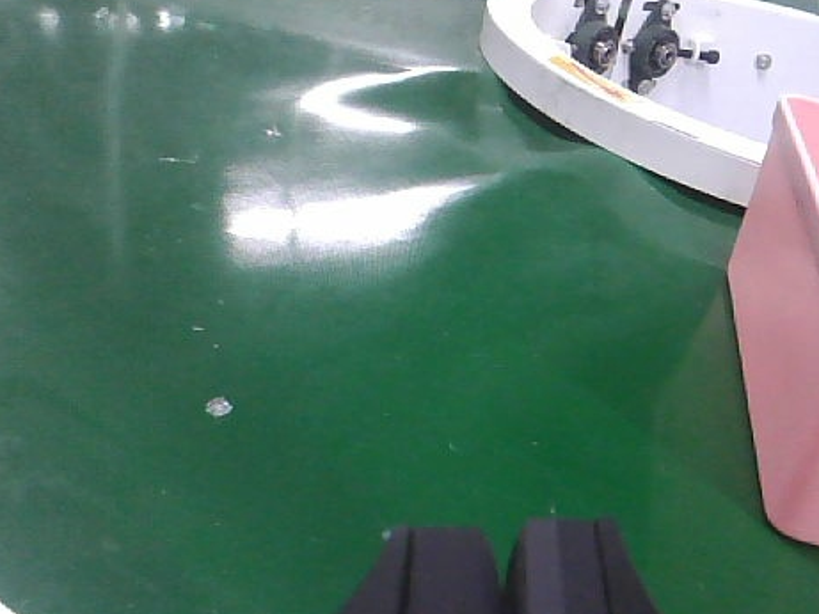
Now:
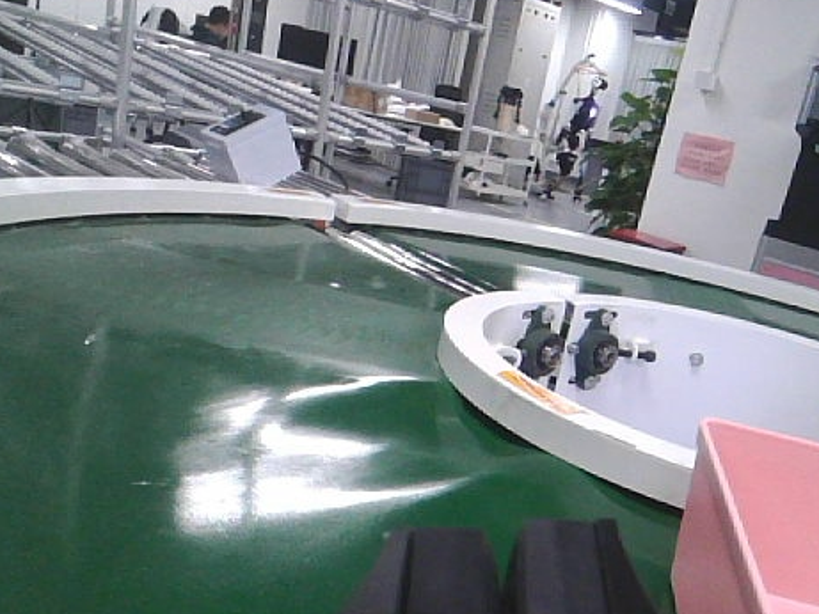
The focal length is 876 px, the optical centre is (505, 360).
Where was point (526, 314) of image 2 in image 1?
[579, 3]
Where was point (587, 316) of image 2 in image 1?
[646, 8]
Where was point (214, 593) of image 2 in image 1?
[253, 267]
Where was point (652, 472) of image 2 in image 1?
[715, 168]
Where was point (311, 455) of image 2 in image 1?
[348, 140]
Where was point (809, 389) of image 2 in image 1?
out of view
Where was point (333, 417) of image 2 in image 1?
[370, 105]
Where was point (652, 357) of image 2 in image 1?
[715, 58]
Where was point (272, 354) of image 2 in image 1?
[300, 36]
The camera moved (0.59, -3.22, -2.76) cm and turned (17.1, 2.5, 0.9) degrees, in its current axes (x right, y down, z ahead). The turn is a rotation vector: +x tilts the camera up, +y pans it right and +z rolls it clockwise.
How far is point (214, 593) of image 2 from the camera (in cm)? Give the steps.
Match in image 1: (253, 267)
Lens distortion: small
Without the rotation = (253, 267) rotated by (-17.1, -2.5, -0.9) degrees = (208, 536)
Parallax in y = 536 - 593 = -57 px
Pixels from centre = 536 - 360 = 176 px
Depth = (focal length * move down - pixels from centre * move ahead) / parallax = (876 * (-3.22) - 176 * (-2.76)) / (-57) = (-2820.72 - (-485.76)) / (-57) = -2334.96 / (-57) = 41.0 cm
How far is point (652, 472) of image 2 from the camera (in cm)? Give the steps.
Match in image 1: (715, 168)
Lens distortion: small
Without the rotation = (715, 168) rotated by (-17.1, -2.5, -0.9) degrees = (670, 430)
Parallax in y = 430 - 472 = -42 px
Pixels from centre = 430 - 360 = 70 px
Depth = (focal length * move down - pixels from centre * move ahead) / parallax = (876 * (-3.22) - 70 * (-2.76)) / (-42) = (-2820.72 - (-193.2)) / (-42) = -2627.52 / (-42) = 62.6 cm
